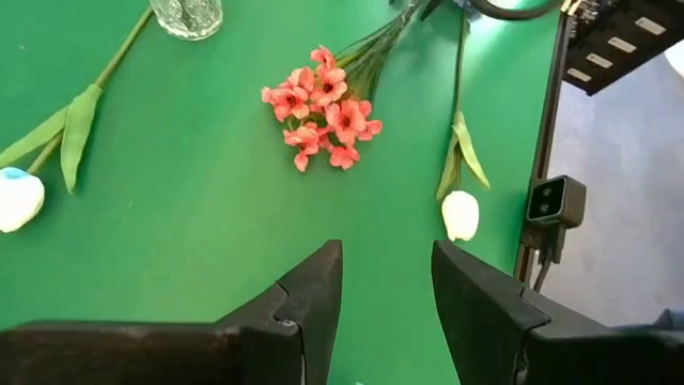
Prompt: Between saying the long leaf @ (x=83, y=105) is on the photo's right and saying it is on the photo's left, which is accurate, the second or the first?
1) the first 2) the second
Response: 2) the second

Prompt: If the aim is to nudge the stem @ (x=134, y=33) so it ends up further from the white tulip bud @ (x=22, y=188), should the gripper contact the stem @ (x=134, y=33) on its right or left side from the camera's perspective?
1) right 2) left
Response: 2) left

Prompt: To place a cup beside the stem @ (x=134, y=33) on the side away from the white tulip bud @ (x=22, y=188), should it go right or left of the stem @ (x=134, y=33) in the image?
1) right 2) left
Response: 1) right

